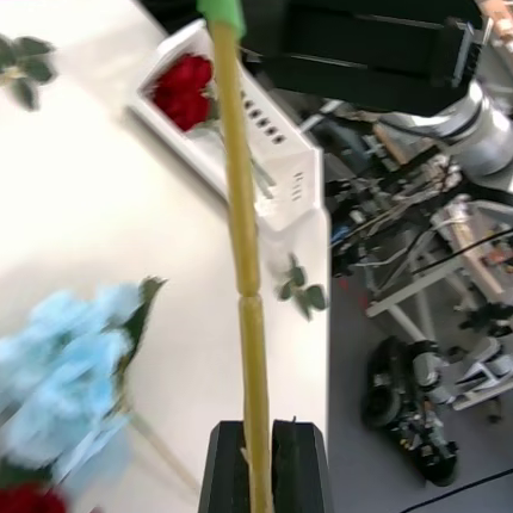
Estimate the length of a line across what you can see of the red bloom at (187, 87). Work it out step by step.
True size ≈ 9.5 cm
Opposite edges: (169, 69), (209, 110)
Size in pixels = √((209 − 169)² + (110 − 69)²) = 57 px
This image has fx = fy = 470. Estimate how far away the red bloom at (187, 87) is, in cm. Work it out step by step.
Depth = focal length × true size / size in pixels = 470 × 9.5 / 57 = 78.3 cm
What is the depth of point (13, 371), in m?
0.329
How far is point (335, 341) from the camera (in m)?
2.451
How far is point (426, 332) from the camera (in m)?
3.213
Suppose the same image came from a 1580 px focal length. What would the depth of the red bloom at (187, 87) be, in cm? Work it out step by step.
Depth = focal length × true size / size in pixels = 1580 × 9.5 / 57 = 263.3 cm
